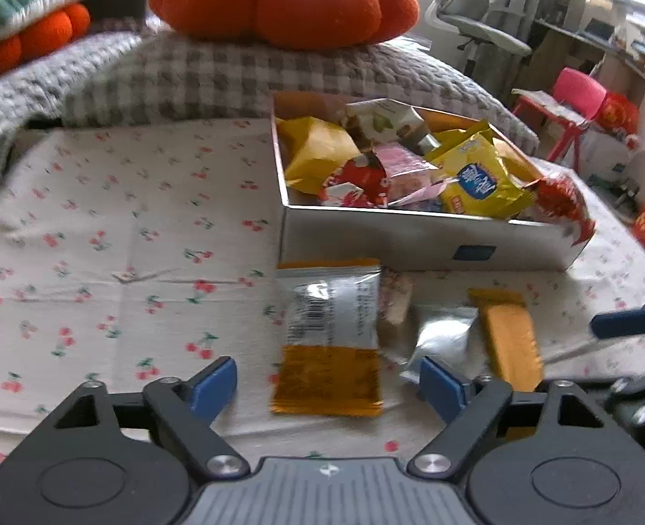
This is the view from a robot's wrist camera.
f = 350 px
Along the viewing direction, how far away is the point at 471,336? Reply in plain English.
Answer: Looks like 18.8 cm.
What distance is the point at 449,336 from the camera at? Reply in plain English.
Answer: Roughly 17.0 cm.
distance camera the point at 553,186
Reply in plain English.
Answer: Approximately 22.0 cm.
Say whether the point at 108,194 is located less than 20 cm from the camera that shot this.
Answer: No
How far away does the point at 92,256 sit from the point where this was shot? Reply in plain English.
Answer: Around 19.3 cm.
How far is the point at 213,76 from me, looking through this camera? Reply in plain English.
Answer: Roughly 32.1 cm.
